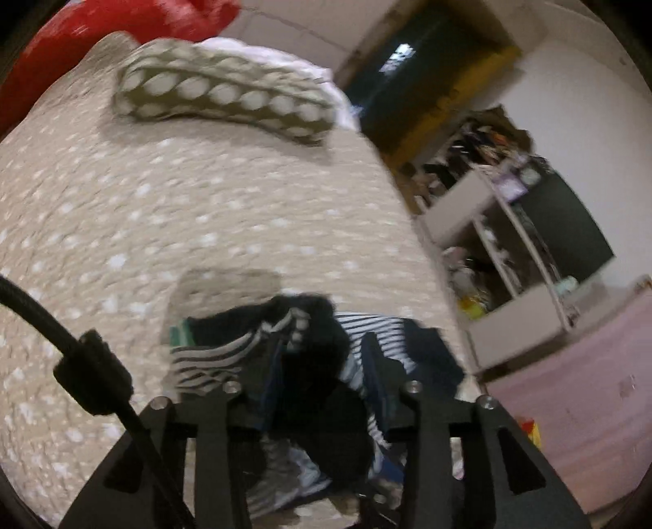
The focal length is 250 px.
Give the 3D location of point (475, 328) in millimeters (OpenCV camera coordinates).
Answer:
(889, 323, 1256)

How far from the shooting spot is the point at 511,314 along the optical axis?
1.079 meters

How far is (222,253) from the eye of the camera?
23.1 cm

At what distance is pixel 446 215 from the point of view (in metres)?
1.574

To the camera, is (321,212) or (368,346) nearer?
(368,346)

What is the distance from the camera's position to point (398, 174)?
2.302m

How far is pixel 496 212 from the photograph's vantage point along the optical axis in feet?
4.355

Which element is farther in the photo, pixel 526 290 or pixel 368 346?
pixel 526 290

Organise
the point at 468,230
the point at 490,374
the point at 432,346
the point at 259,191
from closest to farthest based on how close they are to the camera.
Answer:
the point at 432,346 < the point at 259,191 < the point at 490,374 < the point at 468,230

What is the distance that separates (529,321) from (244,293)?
1.408m

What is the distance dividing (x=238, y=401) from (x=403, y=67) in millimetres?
3517

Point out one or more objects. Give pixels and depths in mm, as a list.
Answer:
- bedspread [163,212]: 212 mm

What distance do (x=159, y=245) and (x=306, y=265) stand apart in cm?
15.9

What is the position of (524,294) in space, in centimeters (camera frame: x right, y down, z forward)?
(107.7, 11.3, 102.4)

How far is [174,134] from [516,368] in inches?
70.77

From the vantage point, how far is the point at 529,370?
3.281 feet

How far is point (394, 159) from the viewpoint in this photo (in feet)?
8.045

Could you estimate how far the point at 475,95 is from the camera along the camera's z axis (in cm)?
161.1
